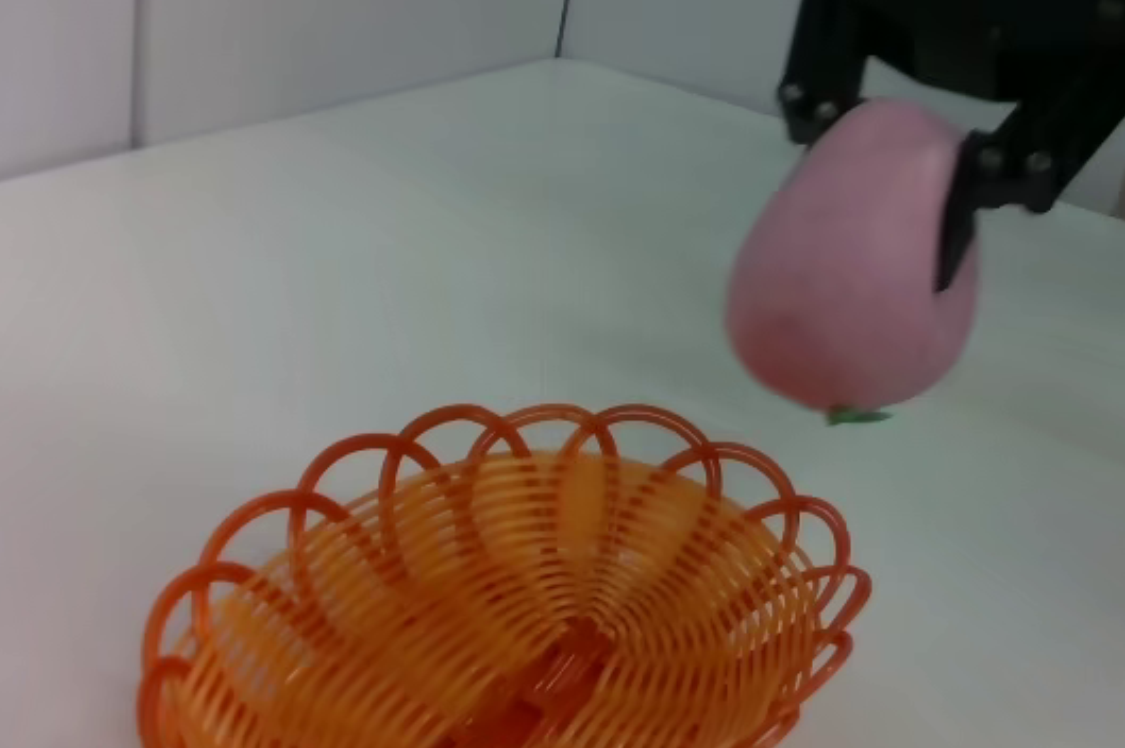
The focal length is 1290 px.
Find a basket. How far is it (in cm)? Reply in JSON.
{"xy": [496, 668], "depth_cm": 29.3}
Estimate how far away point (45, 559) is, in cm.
30.6
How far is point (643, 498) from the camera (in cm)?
33.4
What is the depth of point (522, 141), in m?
0.675
